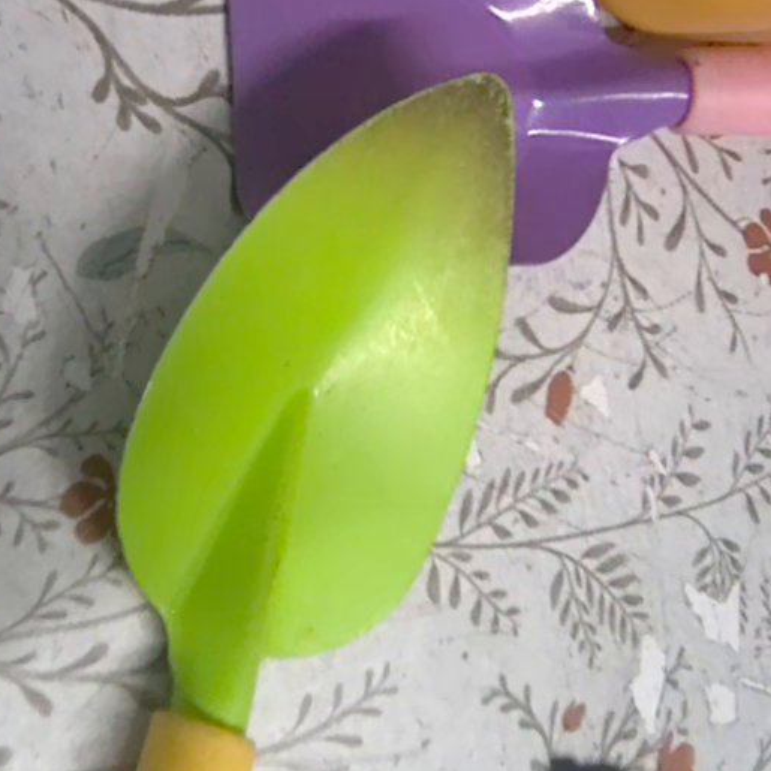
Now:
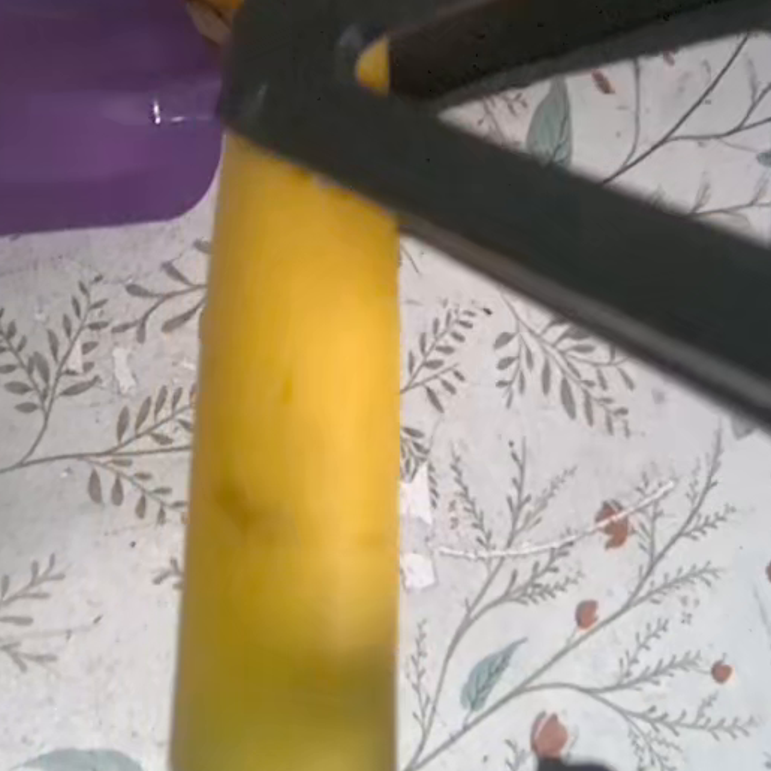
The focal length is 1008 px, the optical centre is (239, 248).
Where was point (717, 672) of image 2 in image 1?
out of view
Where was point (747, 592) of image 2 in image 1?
out of view
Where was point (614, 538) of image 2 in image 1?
out of view
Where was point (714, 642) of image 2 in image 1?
out of view
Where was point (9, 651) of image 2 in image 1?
out of view
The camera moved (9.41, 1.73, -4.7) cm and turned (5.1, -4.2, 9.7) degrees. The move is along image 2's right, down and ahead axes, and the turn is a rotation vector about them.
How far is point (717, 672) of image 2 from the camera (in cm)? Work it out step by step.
Same point in image 1: out of view, so can't triangulate
Estimated depth: about 27.9 cm
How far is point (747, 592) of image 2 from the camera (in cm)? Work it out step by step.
Same point in image 1: out of view, so can't triangulate
Estimated depth: about 28.9 cm
